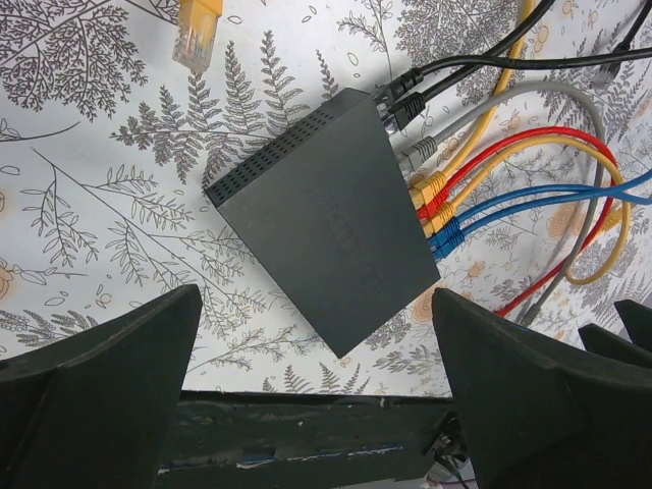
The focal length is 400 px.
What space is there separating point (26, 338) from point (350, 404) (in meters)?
0.271

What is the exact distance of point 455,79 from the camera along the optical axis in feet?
0.775

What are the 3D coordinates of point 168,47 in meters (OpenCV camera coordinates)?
(-0.067, -0.090, 0.177)

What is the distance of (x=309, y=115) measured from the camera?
220mm

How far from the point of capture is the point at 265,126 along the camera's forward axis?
21.4 cm

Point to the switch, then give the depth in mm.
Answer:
(326, 218), 229 mm

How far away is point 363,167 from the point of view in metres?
0.225

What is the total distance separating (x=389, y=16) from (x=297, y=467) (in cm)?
38.1

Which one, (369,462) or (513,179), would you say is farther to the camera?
(369,462)

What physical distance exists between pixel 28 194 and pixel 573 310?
58.2 cm

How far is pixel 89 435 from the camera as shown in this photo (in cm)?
7.9

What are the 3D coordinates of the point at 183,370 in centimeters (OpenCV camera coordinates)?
(-4.5, 4.1, 13.5)

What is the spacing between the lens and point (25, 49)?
15.6 centimetres

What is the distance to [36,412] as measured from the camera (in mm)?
64

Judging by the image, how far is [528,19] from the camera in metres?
0.236

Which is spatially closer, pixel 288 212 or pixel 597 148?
pixel 288 212

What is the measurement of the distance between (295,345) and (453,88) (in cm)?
21.2

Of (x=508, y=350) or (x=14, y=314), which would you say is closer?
(x=508, y=350)
